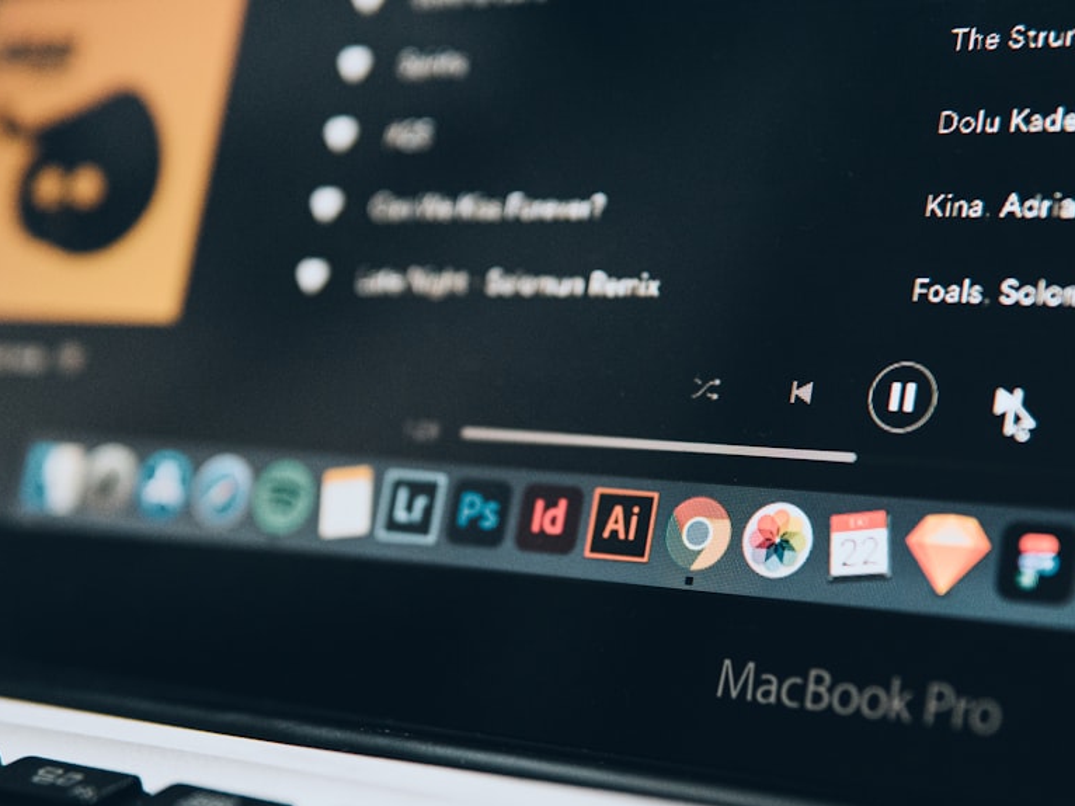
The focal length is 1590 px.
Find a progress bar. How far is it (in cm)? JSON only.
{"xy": [647, 445], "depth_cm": 18.5}
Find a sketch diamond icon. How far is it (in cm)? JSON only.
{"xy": [947, 548], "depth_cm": 17.0}
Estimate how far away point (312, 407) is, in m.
0.202
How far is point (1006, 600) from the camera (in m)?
0.166
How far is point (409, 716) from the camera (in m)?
0.183
